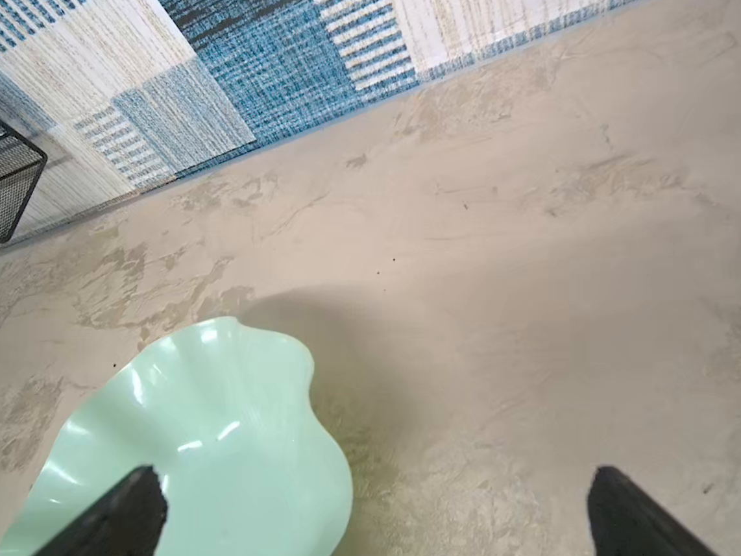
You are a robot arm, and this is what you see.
sideways alignment to the pale green fruit bowl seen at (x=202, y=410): left: 0.118 m
depth of the pale green fruit bowl: 0.307 m
